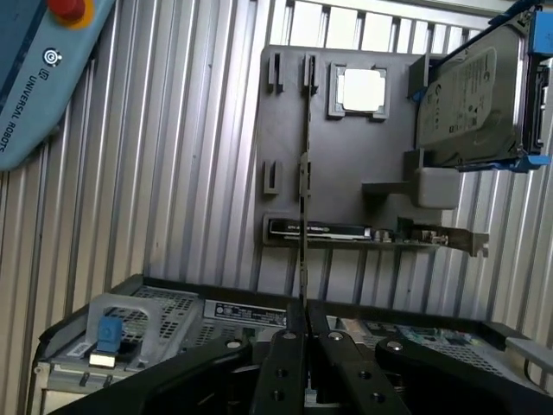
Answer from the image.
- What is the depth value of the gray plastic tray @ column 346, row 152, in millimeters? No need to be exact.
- around 367mm
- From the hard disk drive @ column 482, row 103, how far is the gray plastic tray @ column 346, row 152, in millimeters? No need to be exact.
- around 137mm
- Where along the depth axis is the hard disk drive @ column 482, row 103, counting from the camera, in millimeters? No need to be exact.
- around 259mm
